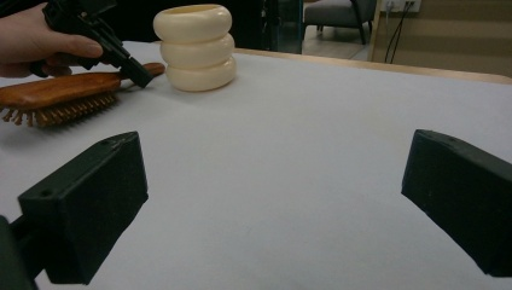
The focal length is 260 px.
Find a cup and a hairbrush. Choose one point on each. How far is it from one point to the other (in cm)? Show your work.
Cup: pixel (195, 46), depth ~ 32.9 cm
Hairbrush: pixel (57, 98), depth ~ 28.0 cm
Offset in the image plane ~ 15.6 cm
Depth offset = 32.9 - 28.0 = 4.9 cm
Distance = sqrt(offset in the image plane**2 + depth offset**2) = sqrt(15.6**2 + 4.9**2) = 16.4 cm
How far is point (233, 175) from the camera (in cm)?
21.4
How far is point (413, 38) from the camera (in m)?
1.29
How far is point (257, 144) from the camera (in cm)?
25.0
